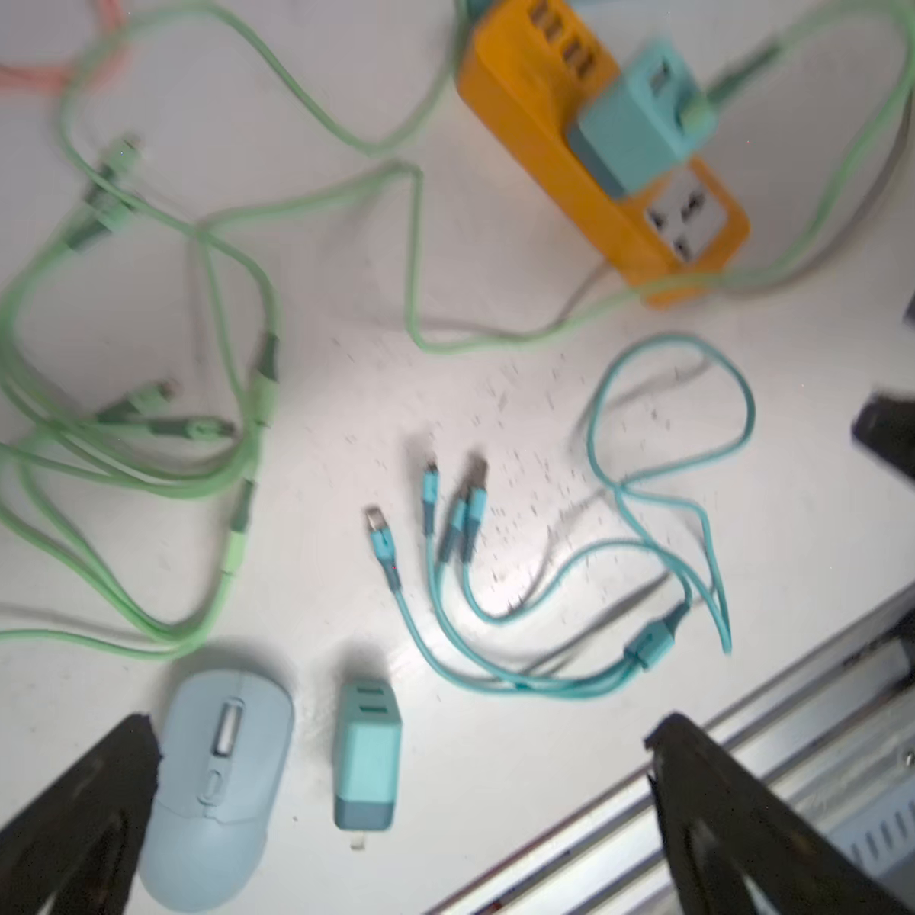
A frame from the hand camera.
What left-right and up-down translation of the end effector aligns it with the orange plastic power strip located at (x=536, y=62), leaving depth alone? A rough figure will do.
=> Right by 65 millimetres / up by 130 millimetres.
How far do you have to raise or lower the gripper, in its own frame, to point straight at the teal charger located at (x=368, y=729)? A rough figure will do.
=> Down by 115 millimetres.
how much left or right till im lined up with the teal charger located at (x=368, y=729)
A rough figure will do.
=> Left by 13 millimetres.
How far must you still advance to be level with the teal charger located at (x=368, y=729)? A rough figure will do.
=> 85 millimetres.
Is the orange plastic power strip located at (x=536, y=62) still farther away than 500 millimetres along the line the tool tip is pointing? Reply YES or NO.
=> NO.
